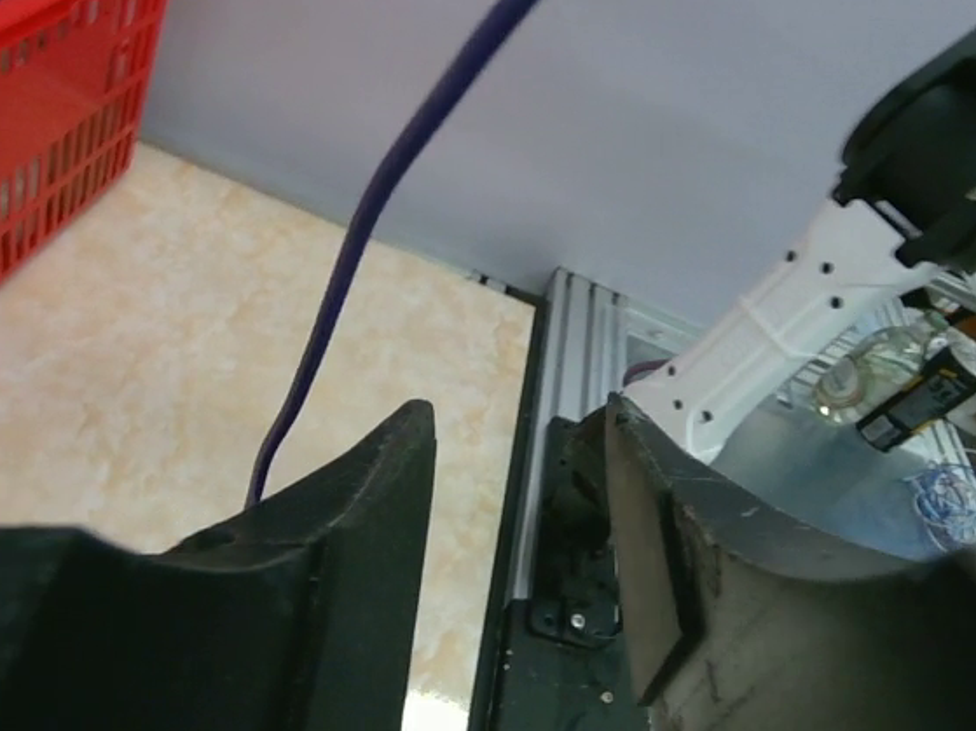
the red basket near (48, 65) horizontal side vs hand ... left
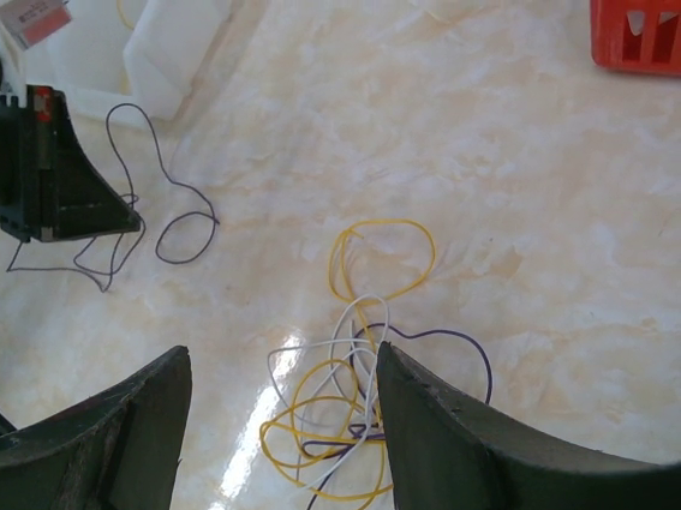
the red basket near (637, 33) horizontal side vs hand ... right
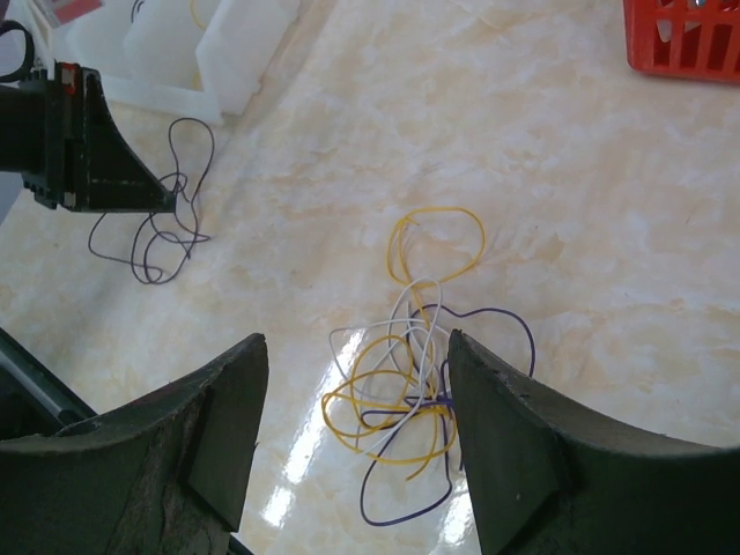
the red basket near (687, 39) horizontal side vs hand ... right
